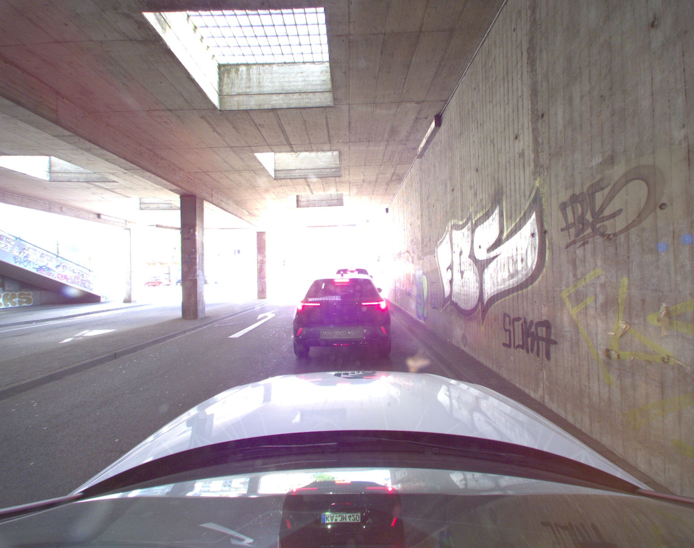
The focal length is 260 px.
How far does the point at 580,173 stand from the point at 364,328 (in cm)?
336

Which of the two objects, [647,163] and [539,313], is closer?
[647,163]

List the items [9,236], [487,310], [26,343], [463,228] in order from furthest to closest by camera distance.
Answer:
[9,236]
[26,343]
[463,228]
[487,310]

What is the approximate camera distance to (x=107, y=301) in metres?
15.8

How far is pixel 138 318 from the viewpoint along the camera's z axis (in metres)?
9.70

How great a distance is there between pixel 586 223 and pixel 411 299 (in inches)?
261

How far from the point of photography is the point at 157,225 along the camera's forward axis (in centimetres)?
1658

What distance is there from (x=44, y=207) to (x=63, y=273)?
3987 mm

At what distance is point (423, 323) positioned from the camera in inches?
285

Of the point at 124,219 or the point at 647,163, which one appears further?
the point at 124,219

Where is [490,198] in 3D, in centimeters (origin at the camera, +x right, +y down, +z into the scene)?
(202, -106, 380)

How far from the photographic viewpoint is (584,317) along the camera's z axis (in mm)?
2279

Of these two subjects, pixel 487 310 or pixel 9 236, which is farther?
pixel 9 236

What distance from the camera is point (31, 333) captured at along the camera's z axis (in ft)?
24.6

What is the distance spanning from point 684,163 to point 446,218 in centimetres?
386

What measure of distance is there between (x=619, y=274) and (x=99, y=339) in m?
8.80

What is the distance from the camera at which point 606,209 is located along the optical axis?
2.08 metres

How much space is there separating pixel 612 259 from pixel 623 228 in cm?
24

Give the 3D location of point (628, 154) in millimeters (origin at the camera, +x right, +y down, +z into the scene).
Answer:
(2025, -855, 1904)

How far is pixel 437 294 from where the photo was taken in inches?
241

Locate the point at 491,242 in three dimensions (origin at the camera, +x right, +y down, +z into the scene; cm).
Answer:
(203, -44, 378)

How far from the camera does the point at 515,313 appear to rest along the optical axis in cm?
324

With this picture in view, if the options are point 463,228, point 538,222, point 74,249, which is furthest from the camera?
point 74,249
